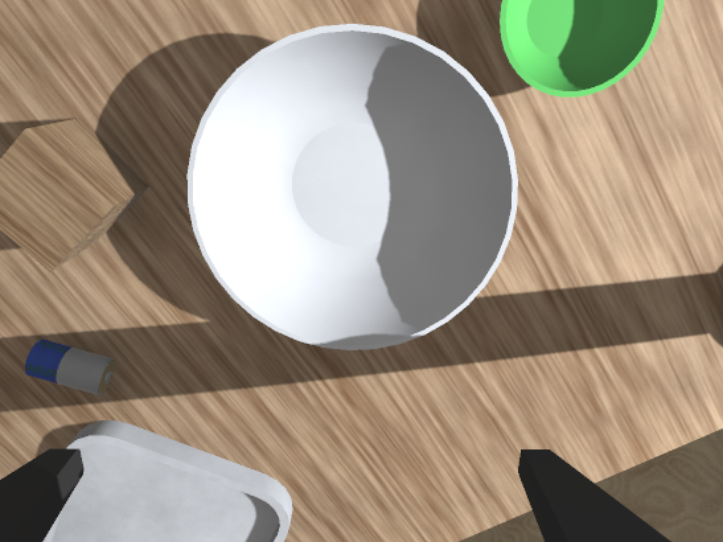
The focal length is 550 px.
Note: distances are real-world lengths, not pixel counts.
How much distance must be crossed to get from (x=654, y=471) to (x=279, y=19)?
0.645 m

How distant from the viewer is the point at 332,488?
42.8cm

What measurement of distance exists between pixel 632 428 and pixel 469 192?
22.6 cm

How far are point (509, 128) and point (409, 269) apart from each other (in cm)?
10.2

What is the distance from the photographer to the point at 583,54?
0.307 meters

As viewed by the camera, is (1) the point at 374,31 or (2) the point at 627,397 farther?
(2) the point at 627,397

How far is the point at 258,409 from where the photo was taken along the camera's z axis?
0.403 meters

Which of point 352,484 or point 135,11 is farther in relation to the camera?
point 352,484

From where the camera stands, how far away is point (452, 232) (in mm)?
332

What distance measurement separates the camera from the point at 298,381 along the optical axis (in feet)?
1.290

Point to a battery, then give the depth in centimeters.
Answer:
(69, 366), 36.6 centimeters

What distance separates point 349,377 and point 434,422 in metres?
0.073

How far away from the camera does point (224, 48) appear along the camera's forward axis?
31.5 centimetres

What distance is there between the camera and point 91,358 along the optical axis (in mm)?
373

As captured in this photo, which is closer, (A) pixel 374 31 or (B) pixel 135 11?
(A) pixel 374 31

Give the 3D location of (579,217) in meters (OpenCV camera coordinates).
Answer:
(0.136, -0.033, 0.346)

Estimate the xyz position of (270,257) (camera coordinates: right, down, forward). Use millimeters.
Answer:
(-56, -9, 339)

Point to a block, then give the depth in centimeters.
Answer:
(57, 191), 29.0 centimeters

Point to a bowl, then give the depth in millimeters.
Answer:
(352, 187), 338 millimeters

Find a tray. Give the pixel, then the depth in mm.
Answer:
(159, 524), 441 mm

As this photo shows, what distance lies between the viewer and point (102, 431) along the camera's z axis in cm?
39.6
